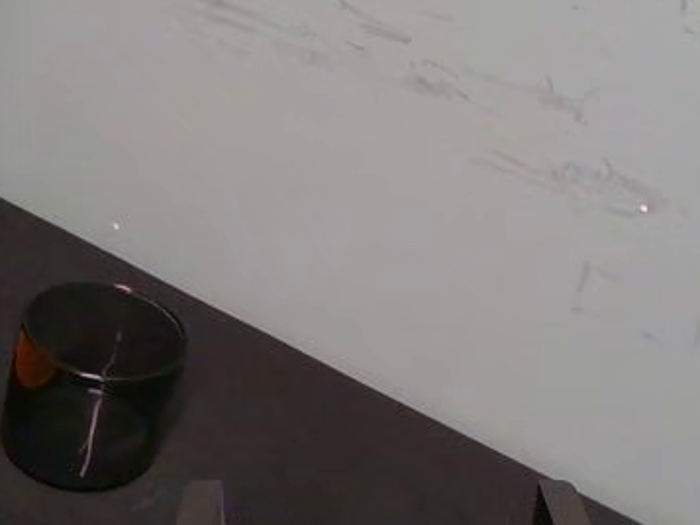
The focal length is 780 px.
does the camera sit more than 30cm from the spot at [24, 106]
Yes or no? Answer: yes
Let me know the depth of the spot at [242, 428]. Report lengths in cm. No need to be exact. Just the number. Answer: 38
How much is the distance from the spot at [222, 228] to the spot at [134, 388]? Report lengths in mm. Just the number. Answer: 182
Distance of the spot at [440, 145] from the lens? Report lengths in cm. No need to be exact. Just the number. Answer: 40
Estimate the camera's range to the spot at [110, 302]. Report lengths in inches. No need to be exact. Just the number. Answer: 13
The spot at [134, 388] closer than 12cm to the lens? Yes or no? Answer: no
